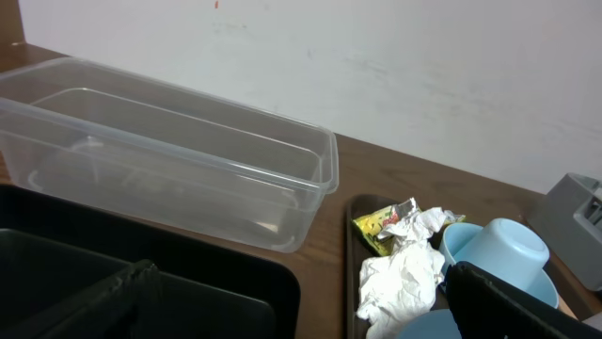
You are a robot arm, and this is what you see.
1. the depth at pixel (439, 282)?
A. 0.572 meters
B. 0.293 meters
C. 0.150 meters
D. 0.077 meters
B
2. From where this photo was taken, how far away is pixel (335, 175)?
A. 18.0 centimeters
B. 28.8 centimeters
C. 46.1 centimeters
B
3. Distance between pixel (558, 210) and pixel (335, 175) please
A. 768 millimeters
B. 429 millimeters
B
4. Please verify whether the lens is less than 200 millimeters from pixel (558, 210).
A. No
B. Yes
A
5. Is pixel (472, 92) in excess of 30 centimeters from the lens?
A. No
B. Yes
B
